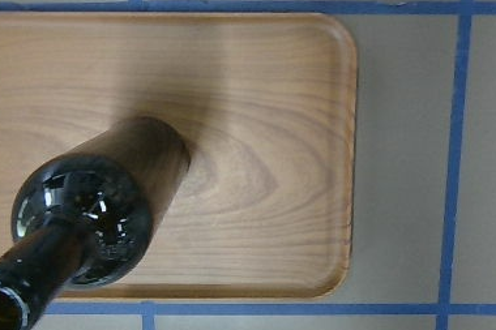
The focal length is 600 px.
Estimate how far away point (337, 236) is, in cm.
47.9
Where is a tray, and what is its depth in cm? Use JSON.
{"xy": [256, 89], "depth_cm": 45.3}
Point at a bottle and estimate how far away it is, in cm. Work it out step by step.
Position in the image: (88, 210)
Edges: (36, 171), (103, 285)
Size in pixels = sqrt((103 - 36)**2 + (285 - 171)**2) = 132 px
Physical size ~ 6.5 cm
Depth = focal length * physical size / size in pixels = 600 * 6.5 / 132 = 29.5 cm
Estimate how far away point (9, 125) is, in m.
0.46
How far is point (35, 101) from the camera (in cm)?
45.4
